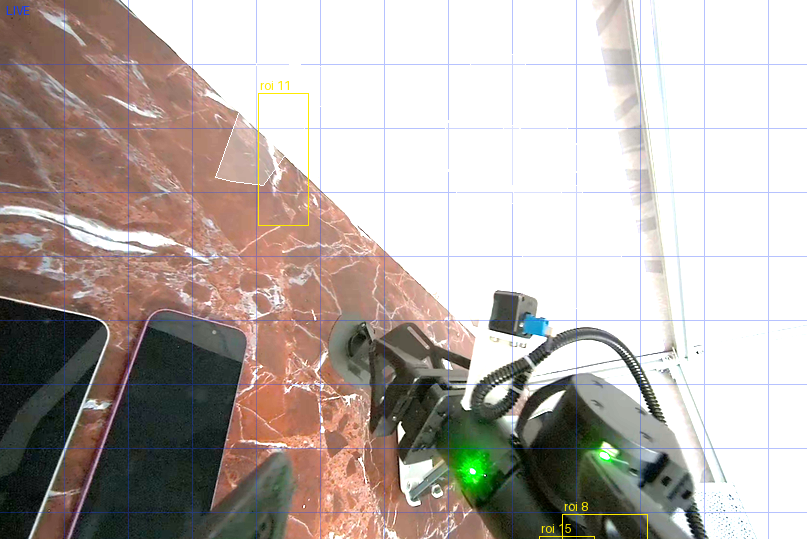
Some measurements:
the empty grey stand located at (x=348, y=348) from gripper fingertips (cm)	31.4
